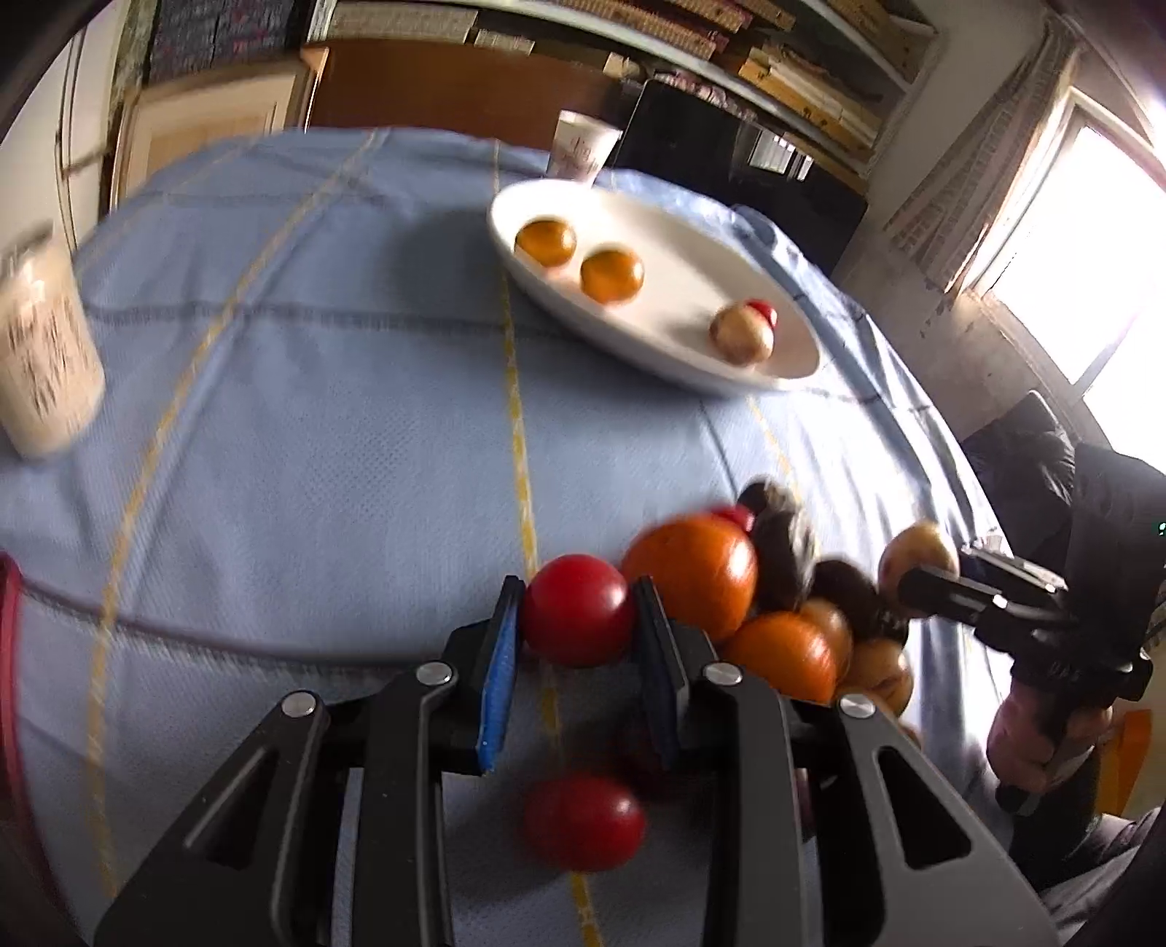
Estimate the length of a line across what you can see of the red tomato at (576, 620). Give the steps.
Real size ≈ 3.0 cm
Opposite edges: (570, 667), (586, 554)
Size in the image = √((586 − 570)² + (667 − 554)²) = 114 px
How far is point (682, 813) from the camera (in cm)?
11.5
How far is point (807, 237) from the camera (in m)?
1.287
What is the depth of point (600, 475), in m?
0.191
